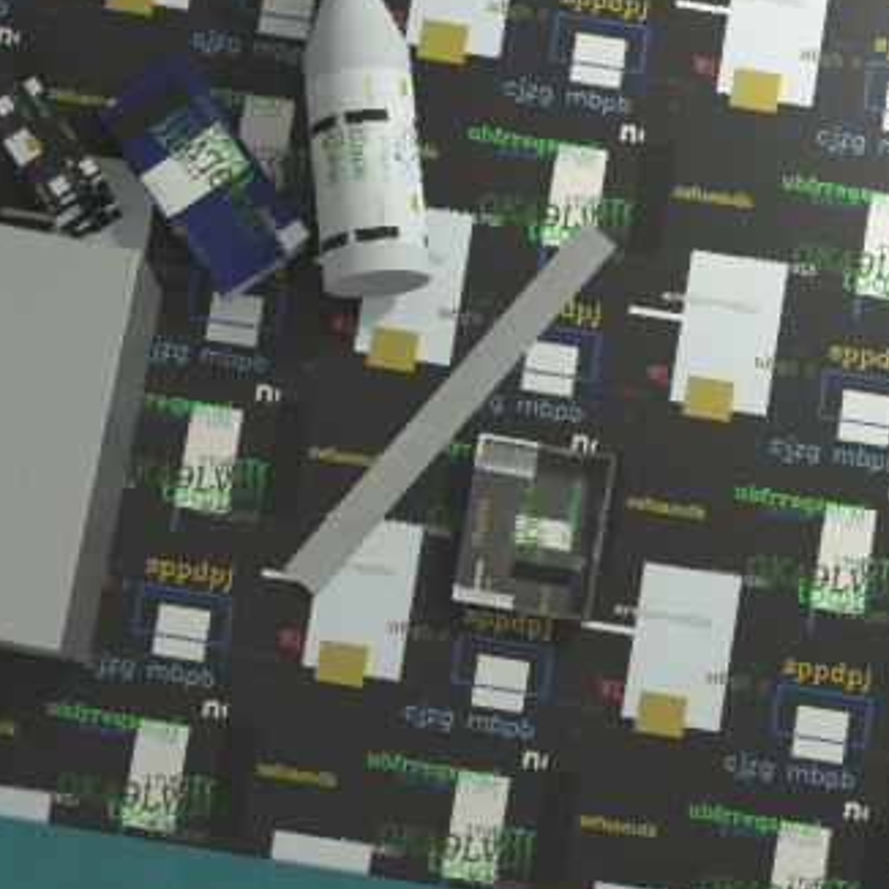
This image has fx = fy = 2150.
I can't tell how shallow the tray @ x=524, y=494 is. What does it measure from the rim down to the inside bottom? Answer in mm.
11 millimetres.
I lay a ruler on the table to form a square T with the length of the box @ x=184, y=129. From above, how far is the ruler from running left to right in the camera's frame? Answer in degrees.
38 degrees.
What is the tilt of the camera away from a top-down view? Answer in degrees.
10 degrees.
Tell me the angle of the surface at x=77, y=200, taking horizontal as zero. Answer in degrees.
89 degrees.
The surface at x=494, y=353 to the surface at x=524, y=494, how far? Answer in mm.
80 millimetres.
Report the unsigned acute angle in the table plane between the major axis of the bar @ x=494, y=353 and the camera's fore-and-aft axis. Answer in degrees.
37 degrees.
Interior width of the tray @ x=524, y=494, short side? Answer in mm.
70 millimetres.
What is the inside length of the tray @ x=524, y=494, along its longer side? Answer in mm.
86 millimetres.
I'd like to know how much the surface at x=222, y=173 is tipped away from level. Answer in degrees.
0 degrees.
